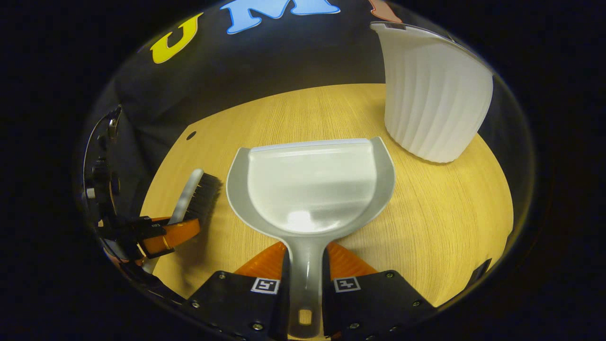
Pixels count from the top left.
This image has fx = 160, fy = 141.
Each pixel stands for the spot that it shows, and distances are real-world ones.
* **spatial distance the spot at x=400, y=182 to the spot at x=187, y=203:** 35 cm.
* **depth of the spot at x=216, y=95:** 41 cm.
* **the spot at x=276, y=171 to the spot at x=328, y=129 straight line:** 19 cm.
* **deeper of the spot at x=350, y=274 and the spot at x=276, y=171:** The spot at x=276, y=171.
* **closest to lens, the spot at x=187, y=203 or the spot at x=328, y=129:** The spot at x=187, y=203.
